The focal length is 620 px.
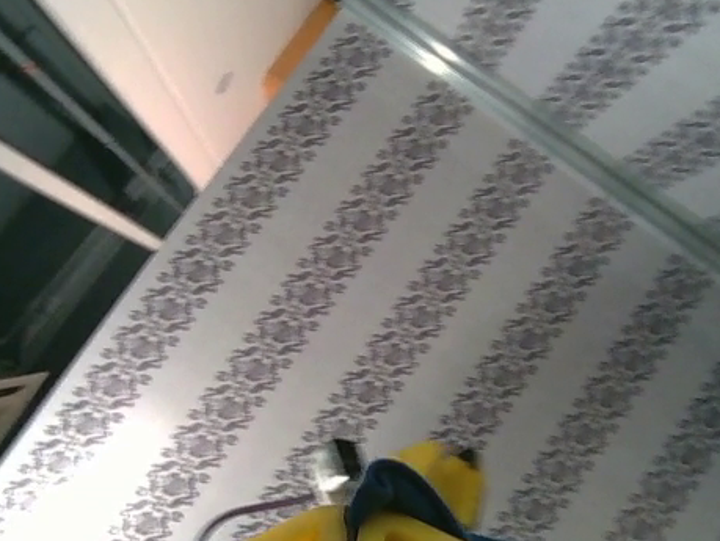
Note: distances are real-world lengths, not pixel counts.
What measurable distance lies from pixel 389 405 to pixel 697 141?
1.550 ft

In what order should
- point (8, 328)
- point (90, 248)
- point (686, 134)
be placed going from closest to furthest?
point (686, 134)
point (8, 328)
point (90, 248)

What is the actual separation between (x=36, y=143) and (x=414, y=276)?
311.6 centimetres

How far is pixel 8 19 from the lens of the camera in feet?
8.768

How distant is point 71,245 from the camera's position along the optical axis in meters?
3.395

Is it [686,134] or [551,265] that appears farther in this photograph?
[551,265]

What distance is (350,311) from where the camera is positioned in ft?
2.626

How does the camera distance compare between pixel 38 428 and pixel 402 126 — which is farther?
pixel 402 126

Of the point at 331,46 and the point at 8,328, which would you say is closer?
the point at 331,46

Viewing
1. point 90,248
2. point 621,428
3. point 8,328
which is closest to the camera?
point 621,428

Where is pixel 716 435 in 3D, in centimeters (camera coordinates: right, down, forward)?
(48.0, 22.2, 82.1)

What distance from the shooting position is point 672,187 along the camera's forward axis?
0.794 m

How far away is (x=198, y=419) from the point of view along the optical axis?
0.755 metres

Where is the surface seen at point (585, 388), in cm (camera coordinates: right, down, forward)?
(30.1, 15.7, 81.7)

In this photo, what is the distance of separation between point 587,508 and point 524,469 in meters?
0.099

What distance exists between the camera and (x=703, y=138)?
68.7 cm

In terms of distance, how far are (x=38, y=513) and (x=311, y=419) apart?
0.343 metres

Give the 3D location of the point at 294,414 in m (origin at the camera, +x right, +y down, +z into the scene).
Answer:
(-0.084, 0.184, 0.776)

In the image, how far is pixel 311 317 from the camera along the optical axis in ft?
2.602

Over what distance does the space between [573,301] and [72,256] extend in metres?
3.310

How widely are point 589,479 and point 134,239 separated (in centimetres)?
296.1

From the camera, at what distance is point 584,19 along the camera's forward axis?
64.6 centimetres

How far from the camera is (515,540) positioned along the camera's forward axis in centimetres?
78.5
